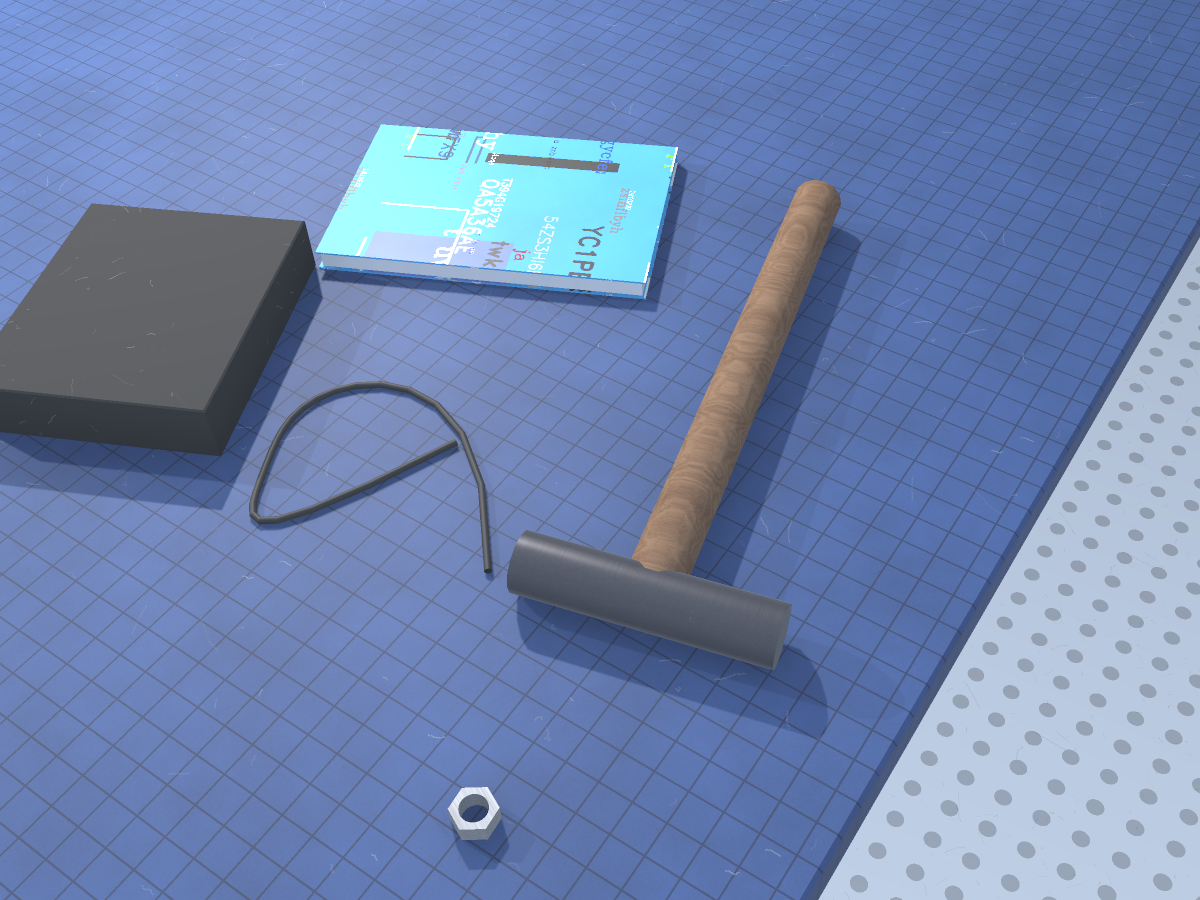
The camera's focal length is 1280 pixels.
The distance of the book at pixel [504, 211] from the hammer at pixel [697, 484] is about 22.7 centimetres.
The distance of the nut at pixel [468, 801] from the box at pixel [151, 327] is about 28.3 centimetres.
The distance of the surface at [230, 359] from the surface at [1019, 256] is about 39.8 centimetres.
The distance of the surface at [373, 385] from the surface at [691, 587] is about 20.2 centimetres.
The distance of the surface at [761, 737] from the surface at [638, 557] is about 8.4 centimetres.
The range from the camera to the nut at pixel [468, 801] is 46.1 centimetres.
